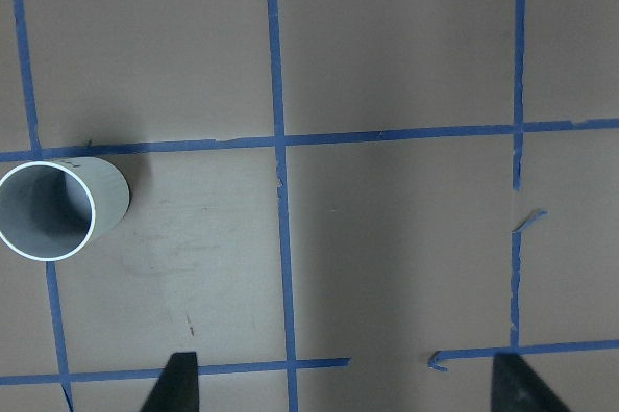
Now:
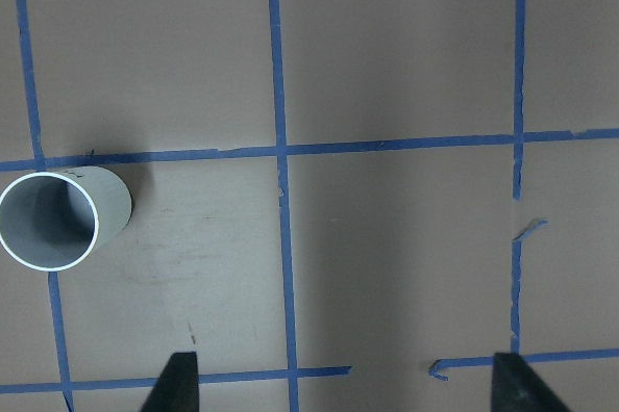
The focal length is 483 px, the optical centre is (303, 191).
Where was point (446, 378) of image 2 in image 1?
[446, 369]
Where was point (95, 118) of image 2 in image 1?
[92, 108]
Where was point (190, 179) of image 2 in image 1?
[188, 170]
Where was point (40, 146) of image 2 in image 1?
[37, 136]
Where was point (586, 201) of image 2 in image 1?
[586, 191]
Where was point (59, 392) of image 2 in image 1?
[58, 384]
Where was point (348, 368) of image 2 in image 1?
[347, 360]
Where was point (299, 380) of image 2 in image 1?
[298, 371]
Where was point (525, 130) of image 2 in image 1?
[525, 120]
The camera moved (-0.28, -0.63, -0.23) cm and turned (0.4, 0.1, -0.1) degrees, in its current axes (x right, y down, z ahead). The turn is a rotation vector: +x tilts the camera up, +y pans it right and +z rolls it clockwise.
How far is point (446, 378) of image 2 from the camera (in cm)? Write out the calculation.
Same point in image 1: (446, 369)
Lens distortion: small
Without the rotation = (446, 369) rotated by (-0.4, -0.1, 0.1) degrees = (445, 373)
Shift in y = 373 - 378 = -5 px, too small to triangulate
Depth by eye ≈ 51.8 cm
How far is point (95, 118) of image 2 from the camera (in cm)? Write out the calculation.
Same point in image 1: (92, 108)
Lens distortion: small
Without the rotation = (92, 108) rotated by (-0.4, -0.1, 0.1) degrees = (91, 111)
Shift in y = 111 - 118 = -7 px, too small to triangulate
Depth by eye ≈ 47.4 cm
